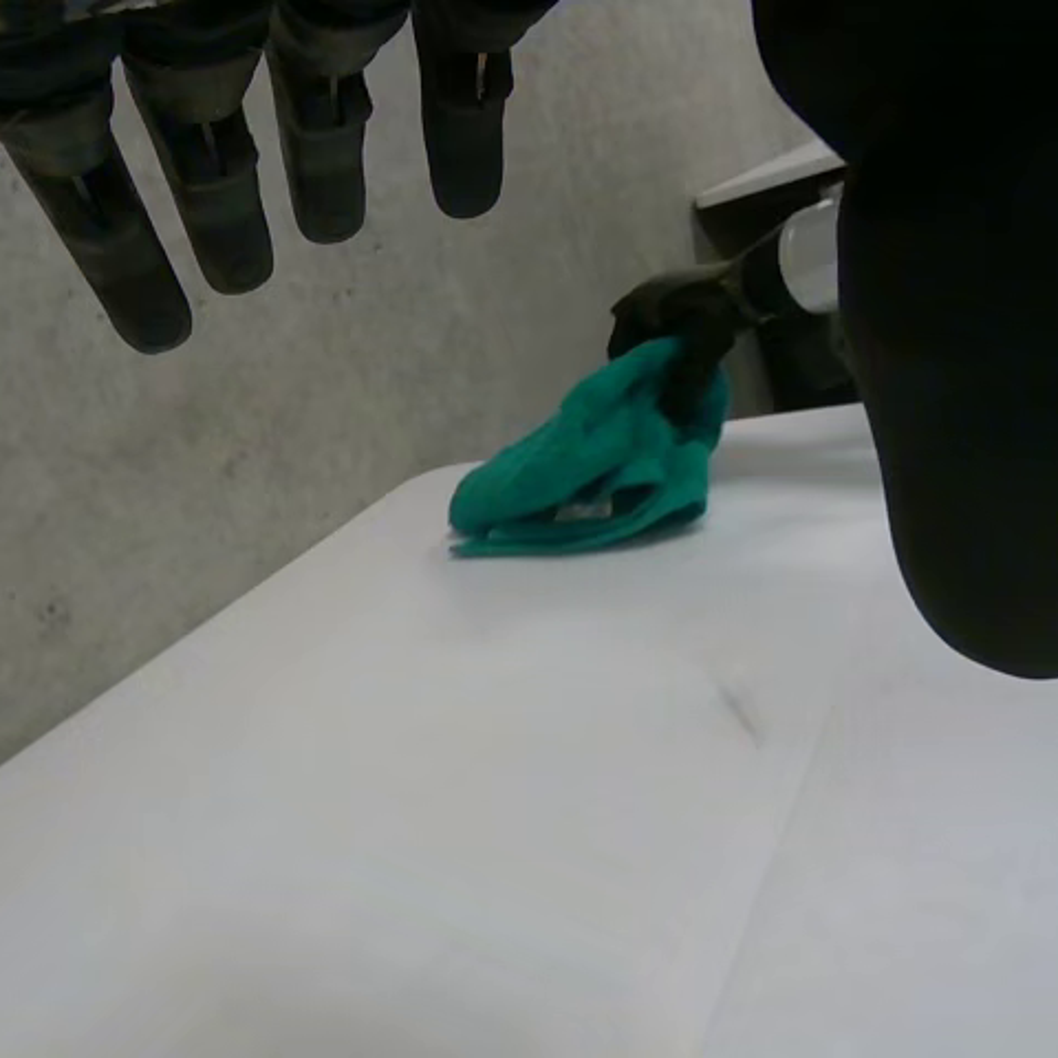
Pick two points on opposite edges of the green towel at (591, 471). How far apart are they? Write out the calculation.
Physical span ≈ 11.5 cm
Opposite edges: (570, 393), (611, 542)
Span in the image = √((611 − 570)² + (542 − 393)²) = 155 px
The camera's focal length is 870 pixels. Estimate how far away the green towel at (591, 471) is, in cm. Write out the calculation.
Depth = focal length × physical span / span in the image = 870 × 11.5 / 155 = 64.5 cm
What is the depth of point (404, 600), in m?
0.631
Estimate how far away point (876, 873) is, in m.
0.283
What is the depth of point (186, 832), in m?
0.440
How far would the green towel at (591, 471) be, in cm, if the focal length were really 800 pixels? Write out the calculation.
Depth = focal length × physical span / span in the image = 800 × 11.5 / 155 = 59.4 cm
